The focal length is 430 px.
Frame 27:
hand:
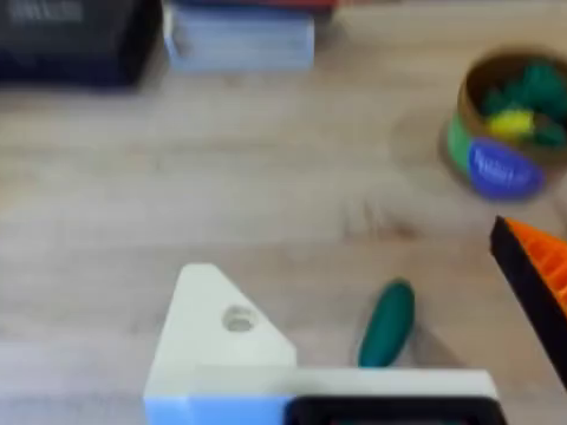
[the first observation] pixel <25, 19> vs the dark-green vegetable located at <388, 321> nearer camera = dark-green vegetable located at <388, 321>
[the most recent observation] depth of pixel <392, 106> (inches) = 20.4
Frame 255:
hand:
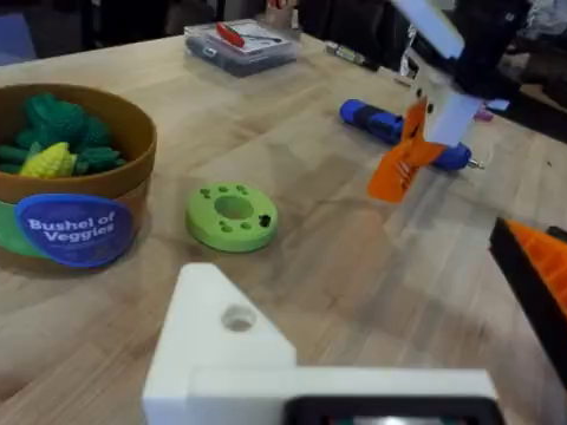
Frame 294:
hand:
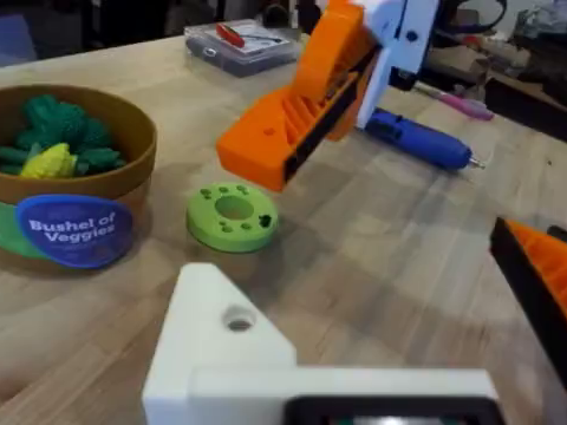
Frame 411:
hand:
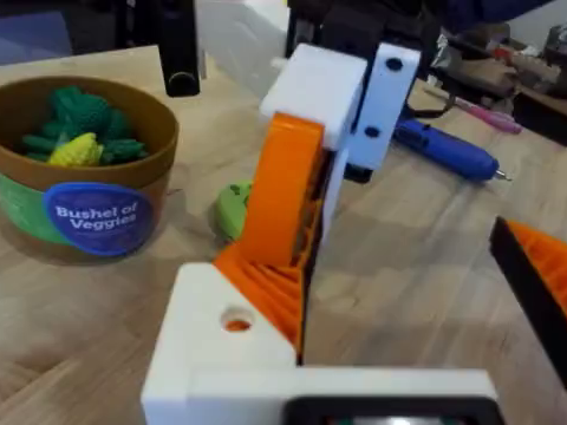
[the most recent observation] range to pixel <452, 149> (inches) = 23.7
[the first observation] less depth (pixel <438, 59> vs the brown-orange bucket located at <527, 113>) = brown-orange bucket located at <527, 113>
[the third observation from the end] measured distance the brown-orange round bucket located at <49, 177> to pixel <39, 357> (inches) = 4.6
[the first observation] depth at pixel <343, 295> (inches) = 15.9
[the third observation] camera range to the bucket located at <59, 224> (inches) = 11.4
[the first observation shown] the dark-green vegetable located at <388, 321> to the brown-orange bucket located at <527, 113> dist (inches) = 8.7
